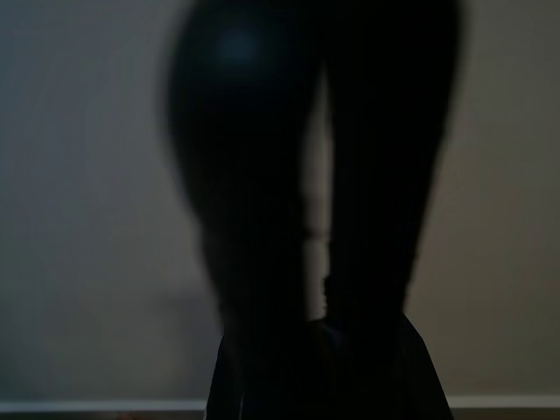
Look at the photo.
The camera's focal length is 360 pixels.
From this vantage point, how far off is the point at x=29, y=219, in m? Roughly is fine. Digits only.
0.35
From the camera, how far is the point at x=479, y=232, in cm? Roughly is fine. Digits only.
37
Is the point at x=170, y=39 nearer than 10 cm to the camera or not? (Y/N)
N.
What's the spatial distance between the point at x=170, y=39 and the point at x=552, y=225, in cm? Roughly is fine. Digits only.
40
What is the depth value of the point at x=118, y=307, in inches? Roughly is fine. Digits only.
17
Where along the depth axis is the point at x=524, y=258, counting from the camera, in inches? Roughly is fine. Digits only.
15
